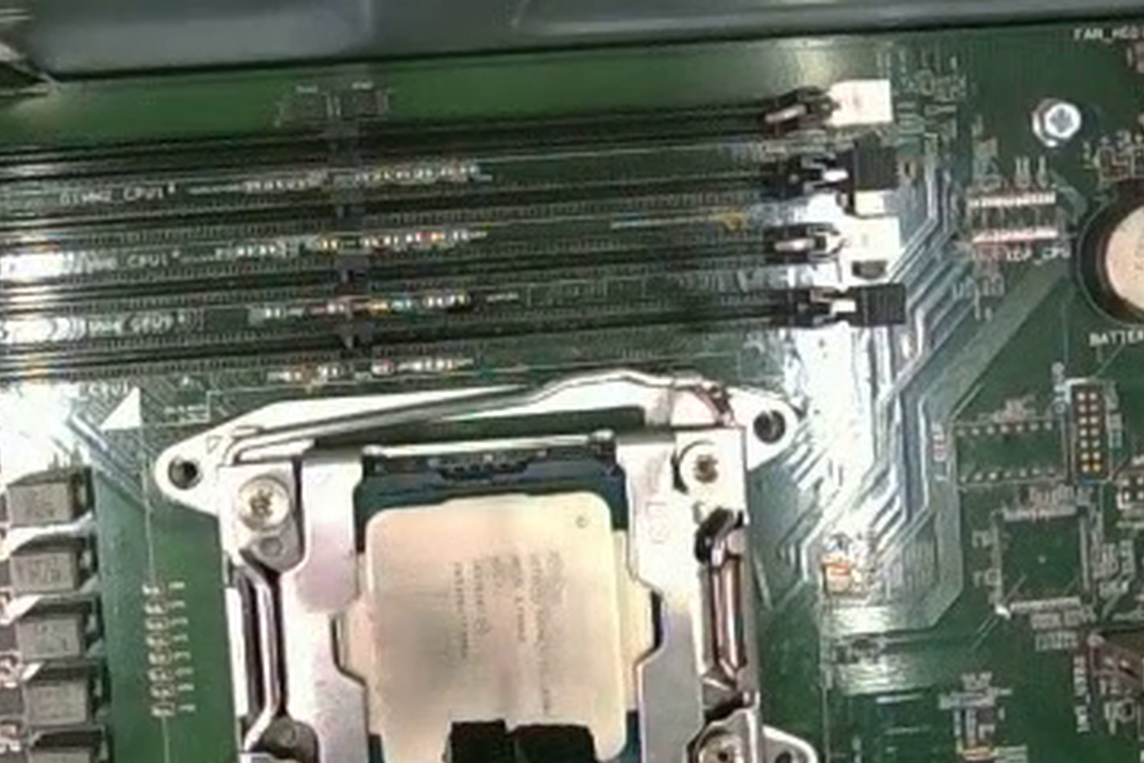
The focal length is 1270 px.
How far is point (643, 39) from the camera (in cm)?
19.1
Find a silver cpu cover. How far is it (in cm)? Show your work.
Pixel: (452, 554)
Endpoints: (233, 648), (752, 602)
Size in pixels = √((752 - 233)² + (648 - 602)²) = 521 px
Actual size ≈ 8.2 cm
Distance = focal length · actual size / size in pixels = 1270 · 8.2 / 521 = 20.0 cm
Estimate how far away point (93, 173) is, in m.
0.196
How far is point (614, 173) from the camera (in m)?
0.201
